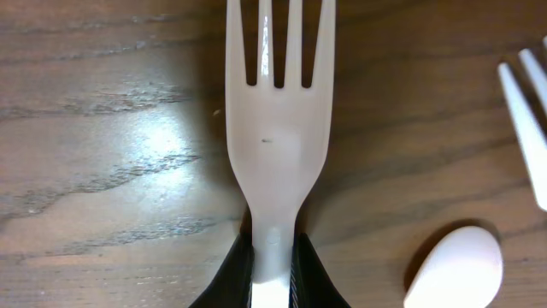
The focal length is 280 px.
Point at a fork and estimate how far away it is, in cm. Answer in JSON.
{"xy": [278, 118], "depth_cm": 6.9}
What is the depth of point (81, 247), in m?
0.098
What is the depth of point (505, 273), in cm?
11.2
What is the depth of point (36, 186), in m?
0.083
